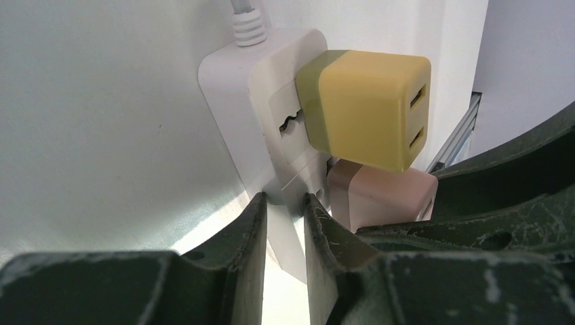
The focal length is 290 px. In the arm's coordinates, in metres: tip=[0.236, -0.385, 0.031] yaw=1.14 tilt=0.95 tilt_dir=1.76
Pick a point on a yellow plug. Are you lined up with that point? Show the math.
Yellow plug: at (362, 88)
Going straight down, the gripper lands at: (258, 186)
Error right in the picture ≈ -0.006 m (measured parallel to the ground, though from here the point appears right of the landing spot)
Error up in the picture ≈ 0.059 m
Picture right, in the arm's axes = (cos(yaw), sin(yaw)) = (cos(1.14), sin(1.14)) = (0.418, 0.909)
Picture up, in the arm's axes = (-sin(yaw), cos(yaw)) = (-0.909, 0.418)
Move = error right * picture right + error up * picture up = -0.006 * (0.418, 0.909) + 0.059 * (-0.909, 0.418) = (-0.056, 0.019) m
New position = tip + move = (0.236, -0.385) + (-0.056, 0.019) = (0.180, -0.366) m
Length of the move = sqrt((-0.056)^2 + 0.019^2) = 0.059 m
Lined up (within 0.02 m)? 0.059 >= 0.02, so no
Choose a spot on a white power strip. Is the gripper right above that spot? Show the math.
White power strip: at (246, 74)
Going straight down, the gripper lands at: (258, 186)
Error right in the picture ≈ -0.029 m
Error up in the picture ≈ 0.064 m
Picture right, in the arm's axes = (cos(yaw), sin(yaw)) = (cos(1.14), sin(1.14)) = (0.418, 0.909)
Picture up, in the arm's axes = (-sin(yaw), cos(yaw)) = (-0.909, 0.418)
Move = error right * picture right + error up * picture up = -0.029 * (0.418, 0.909) + 0.064 * (-0.909, 0.418) = (-0.070, 0.000) m
New position = tip + move = (0.236, -0.385) + (-0.070, 0.000) = (0.166, -0.385) m
Length of the move = sqrt((-0.070)^2 + 0.000^2) = 0.070 m
Lined up (within 0.02 m)? 0.070 >= 0.02, so no
